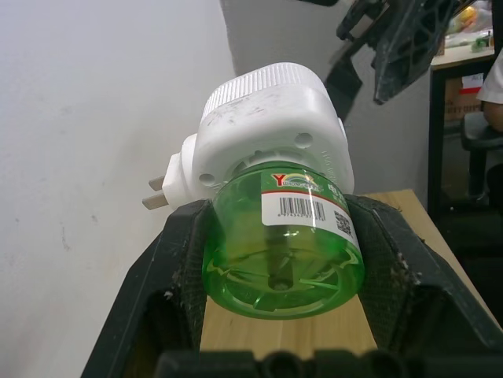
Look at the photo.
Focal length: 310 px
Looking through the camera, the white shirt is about 32 in away.
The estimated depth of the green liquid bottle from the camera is 3 in.
